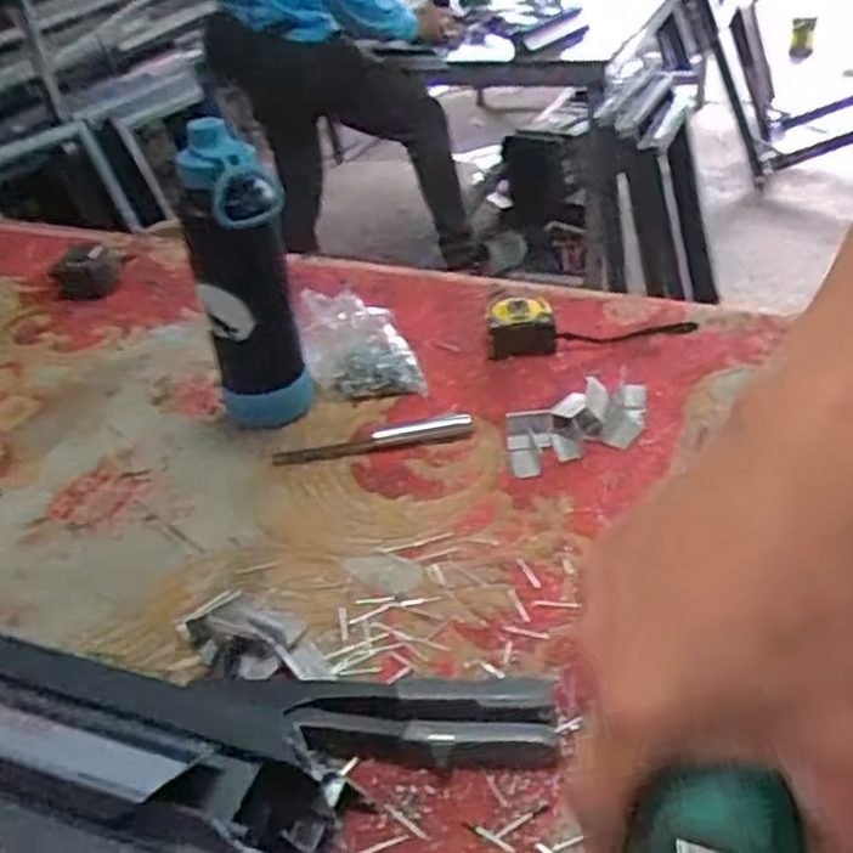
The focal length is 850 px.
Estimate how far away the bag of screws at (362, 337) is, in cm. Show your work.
Endpoints: (304, 353), (415, 353)
Physical size ≈ 11.9 cm
Size in pixels = 415 - 304 = 111 px
Distance = focal length × physical size / size in pixels = 850 × 11.9 / 111 = 91.1 cm
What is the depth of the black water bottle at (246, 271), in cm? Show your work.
Endpoints: (212, 116), (264, 428)
Physical size ≈ 30.2 cm
Size in pixels = √((264 - 212)² + (428 - 116)²) = 316 px
Distance = focal length × physical size / size in pixels = 850 × 30.2 / 316 = 81.2 cm
